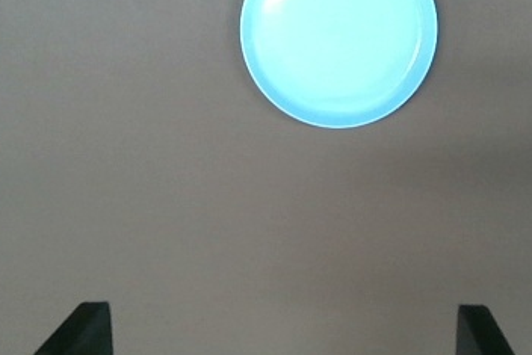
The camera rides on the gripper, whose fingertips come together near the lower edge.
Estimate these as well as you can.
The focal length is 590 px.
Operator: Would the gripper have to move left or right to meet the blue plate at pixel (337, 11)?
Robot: right
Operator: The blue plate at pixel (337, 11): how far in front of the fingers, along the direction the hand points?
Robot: 16.1 in
